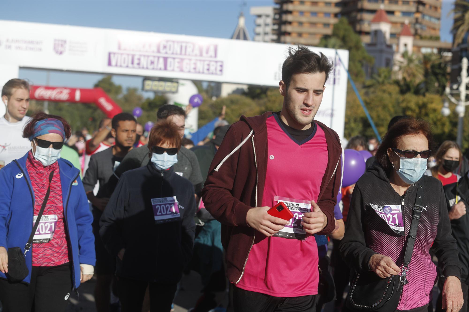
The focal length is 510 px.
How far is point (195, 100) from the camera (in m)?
11.078
